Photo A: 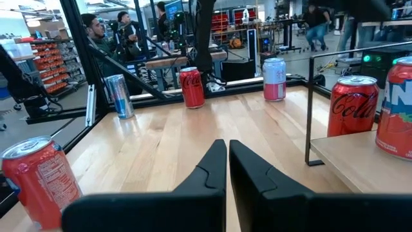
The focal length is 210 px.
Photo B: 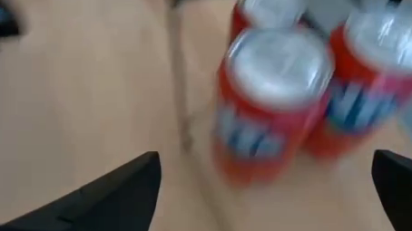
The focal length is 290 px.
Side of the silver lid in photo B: right.
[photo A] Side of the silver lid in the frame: right.
